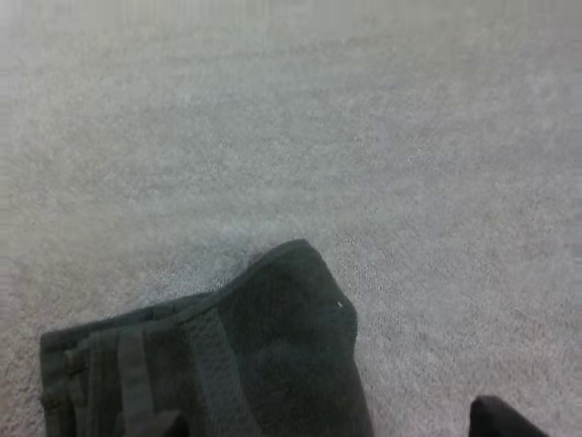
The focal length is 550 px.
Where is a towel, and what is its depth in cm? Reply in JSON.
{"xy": [273, 345], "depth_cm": 35.5}
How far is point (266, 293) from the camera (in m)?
0.363
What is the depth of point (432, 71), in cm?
50.3
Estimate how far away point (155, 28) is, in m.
0.499
